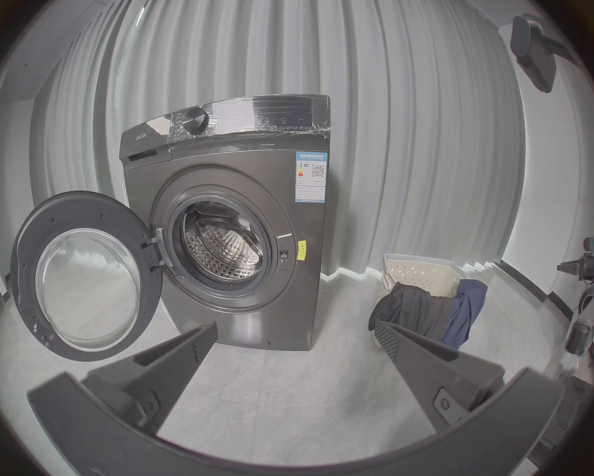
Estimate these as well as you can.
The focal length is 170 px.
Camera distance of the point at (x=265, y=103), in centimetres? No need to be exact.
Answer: 29 centimetres
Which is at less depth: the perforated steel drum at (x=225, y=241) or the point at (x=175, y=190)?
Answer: the point at (x=175, y=190)
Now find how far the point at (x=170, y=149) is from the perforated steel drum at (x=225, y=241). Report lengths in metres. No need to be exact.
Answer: 0.49 metres
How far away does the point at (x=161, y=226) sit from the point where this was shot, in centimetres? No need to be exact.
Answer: 42 centimetres
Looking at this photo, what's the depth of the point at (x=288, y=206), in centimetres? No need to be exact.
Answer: 38 centimetres
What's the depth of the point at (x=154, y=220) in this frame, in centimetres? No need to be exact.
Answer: 41 centimetres
